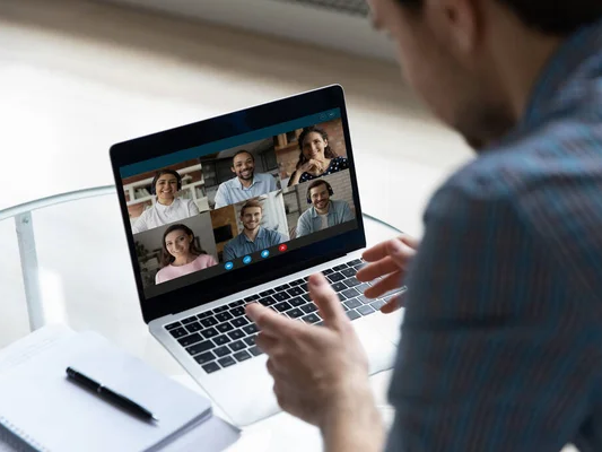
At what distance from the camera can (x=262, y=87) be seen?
3.11 m

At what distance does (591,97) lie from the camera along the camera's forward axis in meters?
0.65

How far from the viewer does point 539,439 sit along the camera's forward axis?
0.71m

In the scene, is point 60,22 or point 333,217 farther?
point 60,22

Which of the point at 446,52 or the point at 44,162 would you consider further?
the point at 44,162

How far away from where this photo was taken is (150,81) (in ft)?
10.3

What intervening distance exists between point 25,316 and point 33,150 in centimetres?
141

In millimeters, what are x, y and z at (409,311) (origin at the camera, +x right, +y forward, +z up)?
(76, 700, -60)

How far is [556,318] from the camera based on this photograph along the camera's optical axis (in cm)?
64

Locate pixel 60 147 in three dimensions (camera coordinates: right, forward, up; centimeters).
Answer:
(-68, 281, 22)

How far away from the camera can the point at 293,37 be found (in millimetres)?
3397

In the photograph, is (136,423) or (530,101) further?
(136,423)

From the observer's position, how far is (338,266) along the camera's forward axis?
1.39 meters

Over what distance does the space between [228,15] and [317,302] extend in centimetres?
258

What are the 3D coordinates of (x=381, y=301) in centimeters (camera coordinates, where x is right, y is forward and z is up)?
(10, 130, -10)

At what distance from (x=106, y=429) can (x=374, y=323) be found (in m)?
0.37

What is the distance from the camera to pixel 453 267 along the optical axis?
66 cm

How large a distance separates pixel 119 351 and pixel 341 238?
1.19ft

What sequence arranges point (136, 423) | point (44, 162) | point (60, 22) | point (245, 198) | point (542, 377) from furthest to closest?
point (60, 22) > point (44, 162) > point (245, 198) > point (136, 423) > point (542, 377)

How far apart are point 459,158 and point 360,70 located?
580 millimetres

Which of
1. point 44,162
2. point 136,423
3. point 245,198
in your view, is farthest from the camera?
point 44,162

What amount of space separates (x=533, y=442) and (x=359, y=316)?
1.90 ft

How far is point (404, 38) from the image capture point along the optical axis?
0.78 meters
